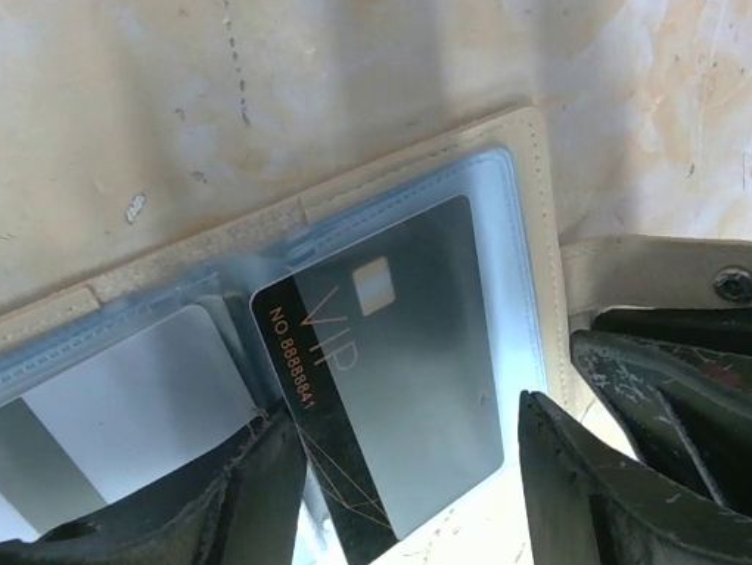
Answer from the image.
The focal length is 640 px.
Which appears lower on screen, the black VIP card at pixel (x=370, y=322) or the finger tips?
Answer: the finger tips
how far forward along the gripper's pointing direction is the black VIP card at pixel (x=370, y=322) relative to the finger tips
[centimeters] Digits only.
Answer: 1
